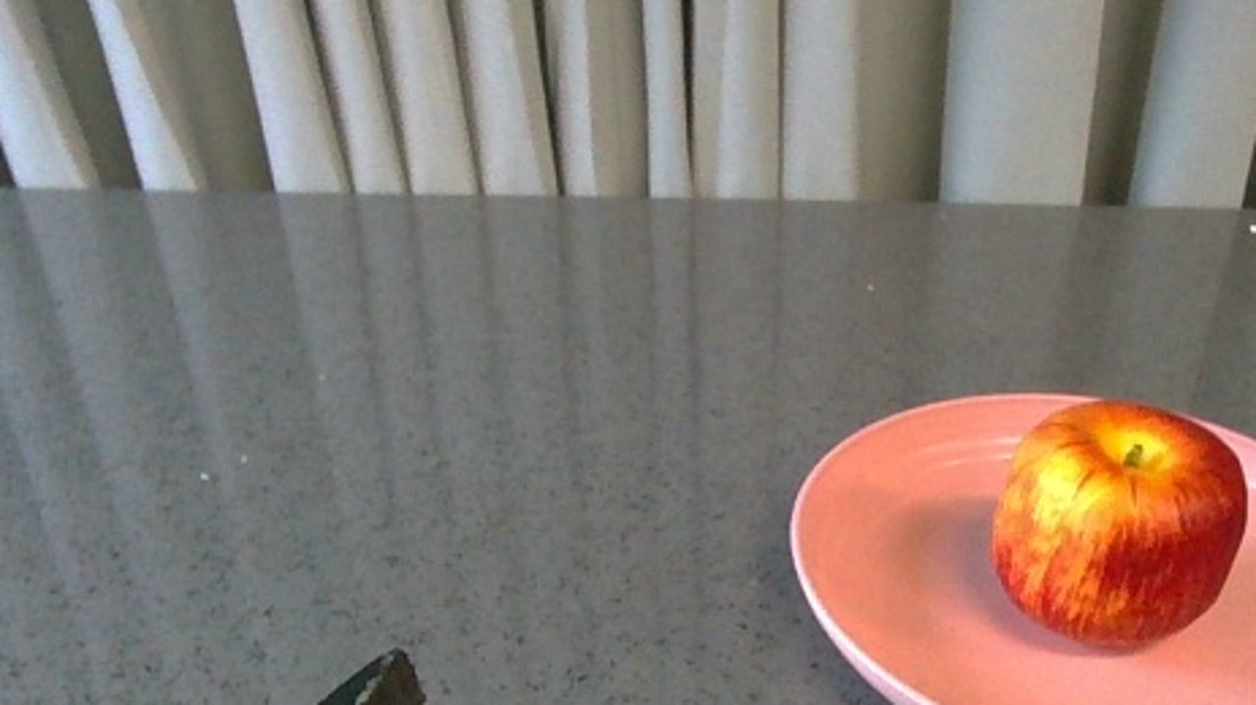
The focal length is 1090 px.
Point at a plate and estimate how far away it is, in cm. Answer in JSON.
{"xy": [926, 627], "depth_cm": 33.8}
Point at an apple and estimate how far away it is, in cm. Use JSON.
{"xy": [1119, 521], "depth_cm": 29.2}
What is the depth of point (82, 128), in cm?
72.5
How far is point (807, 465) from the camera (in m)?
0.432
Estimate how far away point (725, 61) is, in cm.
66.8
